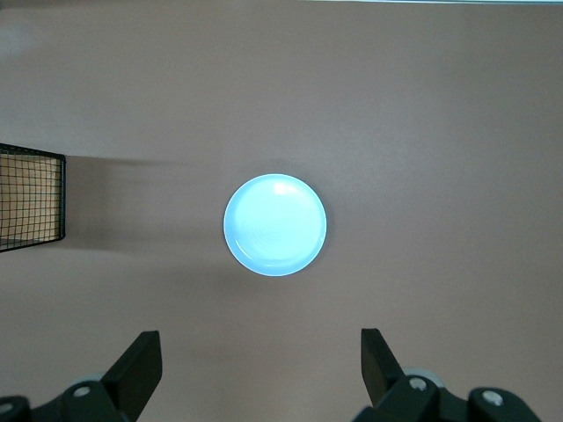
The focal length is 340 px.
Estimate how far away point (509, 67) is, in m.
0.602
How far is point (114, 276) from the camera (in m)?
0.641
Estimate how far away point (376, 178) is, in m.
0.619
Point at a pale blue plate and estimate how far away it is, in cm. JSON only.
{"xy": [274, 223], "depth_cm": 62.7}
